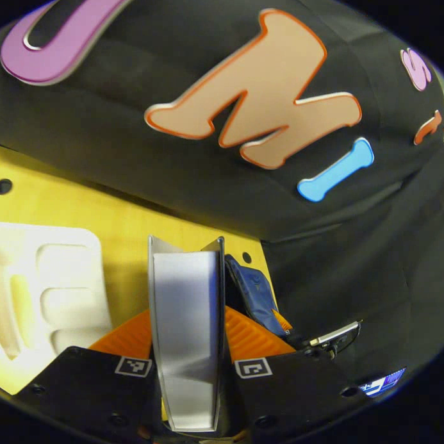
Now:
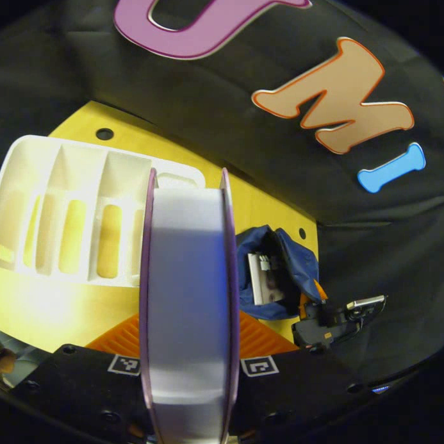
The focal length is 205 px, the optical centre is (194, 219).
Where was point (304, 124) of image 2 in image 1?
[223, 142]
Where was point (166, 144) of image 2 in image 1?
[70, 188]
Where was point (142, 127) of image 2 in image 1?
[43, 172]
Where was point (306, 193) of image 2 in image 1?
[241, 217]
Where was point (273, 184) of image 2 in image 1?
[200, 214]
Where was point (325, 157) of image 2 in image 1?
[255, 175]
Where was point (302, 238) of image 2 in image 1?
[248, 262]
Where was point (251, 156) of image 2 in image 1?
[166, 189]
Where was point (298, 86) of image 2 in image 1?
[206, 90]
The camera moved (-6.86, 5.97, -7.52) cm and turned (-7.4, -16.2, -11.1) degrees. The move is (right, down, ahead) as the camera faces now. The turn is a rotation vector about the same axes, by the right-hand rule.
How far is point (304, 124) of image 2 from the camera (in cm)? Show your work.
In image 1: (223, 142)
Lens distortion: too large to triangulate
Depth by eye ≈ 33.9 cm
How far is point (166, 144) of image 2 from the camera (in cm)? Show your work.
In image 1: (70, 188)
Lens distortion: too large to triangulate
Depth by eye ≈ 57.9 cm
